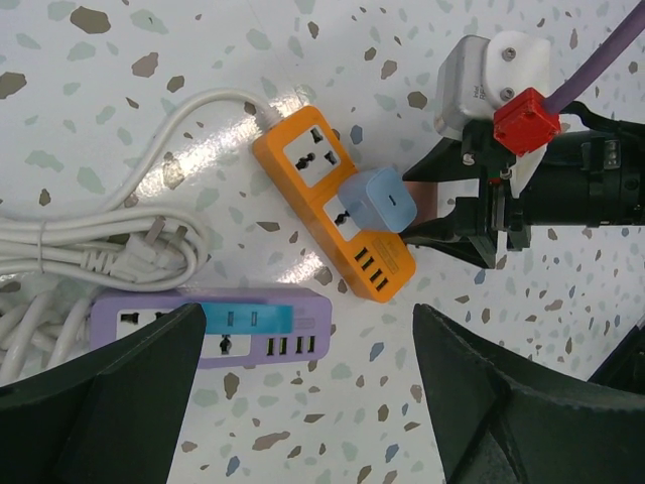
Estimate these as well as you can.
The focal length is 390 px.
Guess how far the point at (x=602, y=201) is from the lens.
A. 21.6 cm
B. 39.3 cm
A

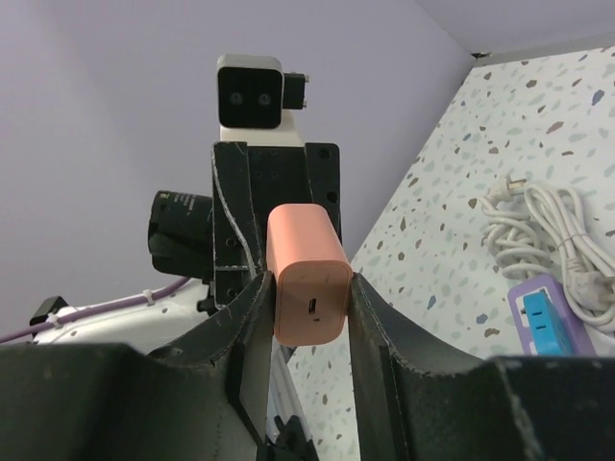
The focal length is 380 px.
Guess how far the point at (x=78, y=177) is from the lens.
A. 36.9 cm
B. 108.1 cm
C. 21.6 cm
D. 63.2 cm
D

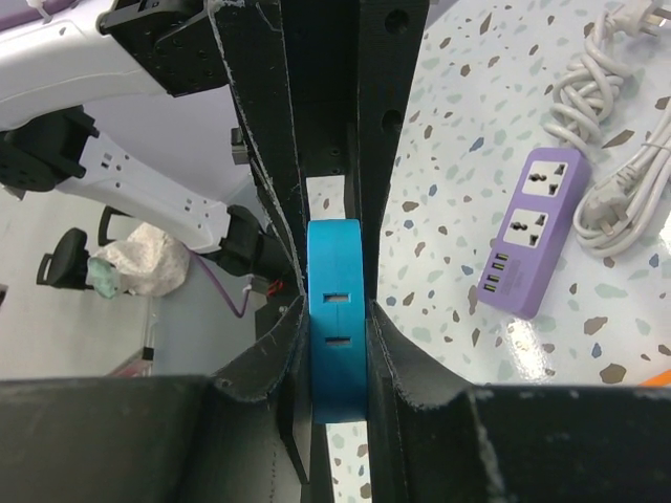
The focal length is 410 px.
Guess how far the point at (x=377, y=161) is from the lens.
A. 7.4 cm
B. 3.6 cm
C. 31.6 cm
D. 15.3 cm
D

